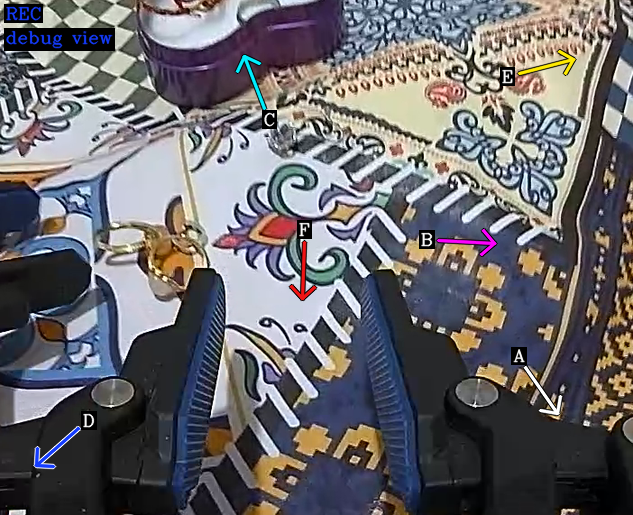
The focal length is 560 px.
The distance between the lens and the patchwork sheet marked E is 221 mm.
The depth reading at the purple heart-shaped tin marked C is 231 mm.
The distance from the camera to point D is 66 mm.
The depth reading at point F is 168 mm.
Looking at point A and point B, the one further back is point B.
